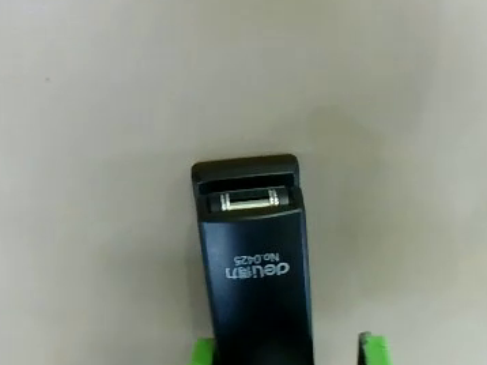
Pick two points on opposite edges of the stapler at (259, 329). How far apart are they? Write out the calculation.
Actual size ≈ 2.7 cm
Edge pixels: (214, 335), (310, 324)
Size in the image = √((310 − 214)² + (335 − 324)²) = 97 px
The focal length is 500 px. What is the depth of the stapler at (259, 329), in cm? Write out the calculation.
Distance = focal length × actual size ÷ size in the image = 500 × 2.7 ÷ 97 = 13.9 cm
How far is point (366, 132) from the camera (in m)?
0.151
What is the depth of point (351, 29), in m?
0.134
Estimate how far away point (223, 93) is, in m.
0.139
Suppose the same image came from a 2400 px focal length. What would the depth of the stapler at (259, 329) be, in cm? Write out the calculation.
Distance = focal length × actual size ÷ size in the image = 2400 × 2.7 ÷ 97 = 66.8 cm
